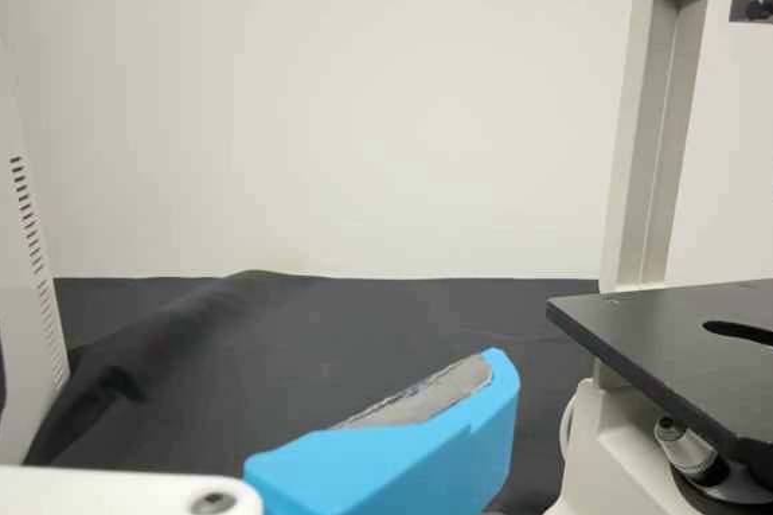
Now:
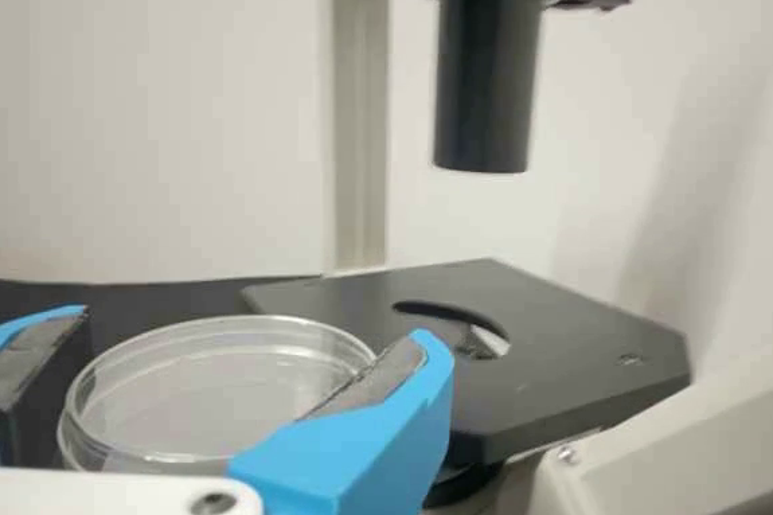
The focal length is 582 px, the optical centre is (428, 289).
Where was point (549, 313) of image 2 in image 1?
out of view
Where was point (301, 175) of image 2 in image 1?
[521, 182]
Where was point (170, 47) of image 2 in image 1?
[414, 68]
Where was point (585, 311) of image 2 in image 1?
out of view
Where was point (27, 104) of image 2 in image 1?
[296, 122]
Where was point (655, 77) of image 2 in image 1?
out of view
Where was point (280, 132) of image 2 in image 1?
[504, 142]
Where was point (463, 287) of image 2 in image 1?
[764, 308]
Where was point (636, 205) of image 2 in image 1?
out of view
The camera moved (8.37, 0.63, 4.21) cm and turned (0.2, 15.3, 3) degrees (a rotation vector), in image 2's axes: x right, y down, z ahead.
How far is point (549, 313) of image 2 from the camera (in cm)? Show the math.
Match in image 1: out of view, so can't triangulate
Depth by eye ~ 32.9 cm
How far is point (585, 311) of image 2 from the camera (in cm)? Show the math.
Match in image 1: out of view, so can't triangulate
Depth by eye ~ 33.5 cm
